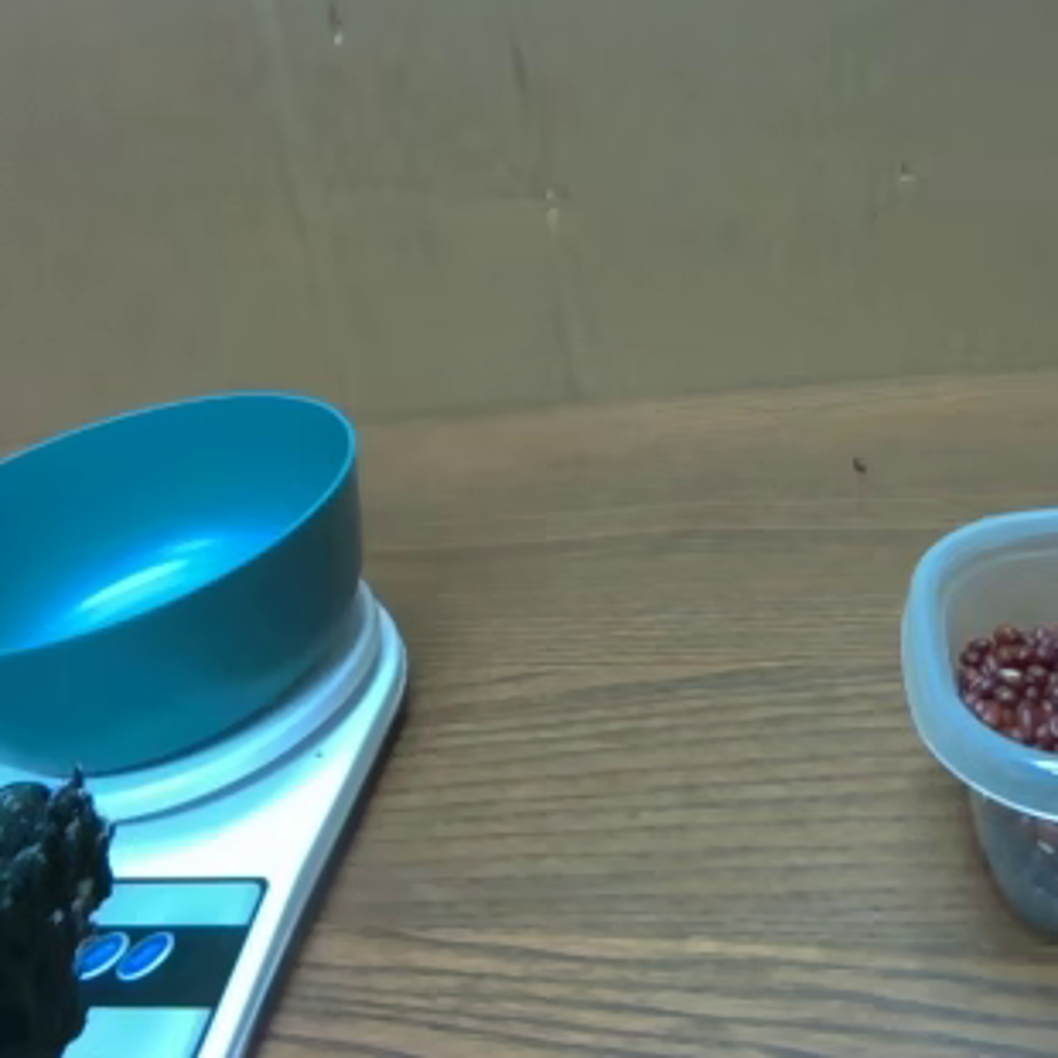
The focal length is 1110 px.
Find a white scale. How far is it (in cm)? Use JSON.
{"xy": [233, 817], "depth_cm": 34.1}
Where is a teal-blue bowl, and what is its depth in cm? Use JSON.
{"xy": [196, 523], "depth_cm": 44.3}
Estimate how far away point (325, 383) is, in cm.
67.3
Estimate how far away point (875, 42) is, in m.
0.541
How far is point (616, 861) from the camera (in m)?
0.334
